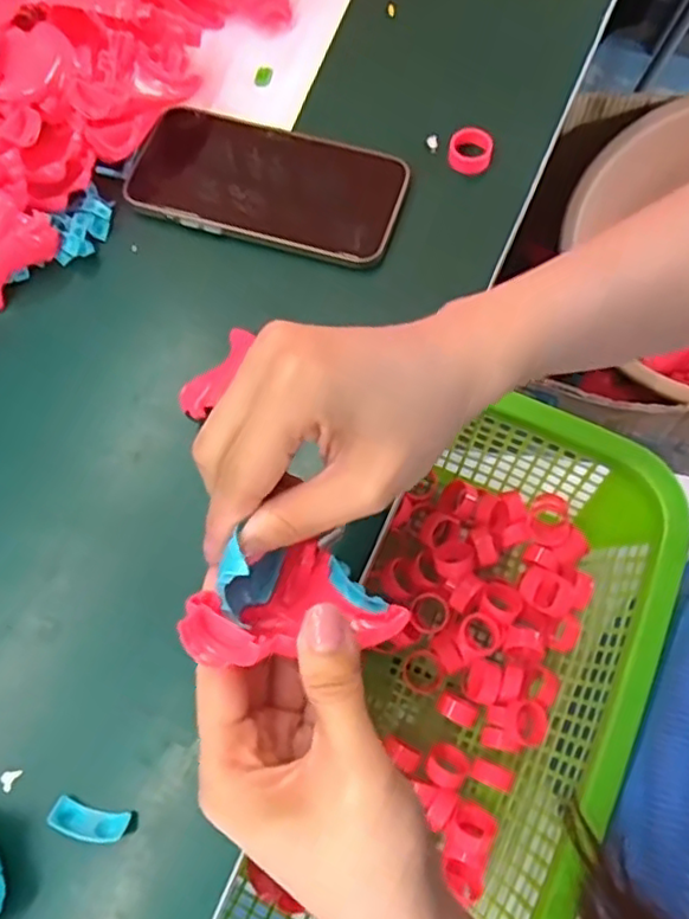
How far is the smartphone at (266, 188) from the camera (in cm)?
42.6
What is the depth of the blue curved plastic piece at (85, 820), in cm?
30.9
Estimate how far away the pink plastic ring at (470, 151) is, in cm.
43.2
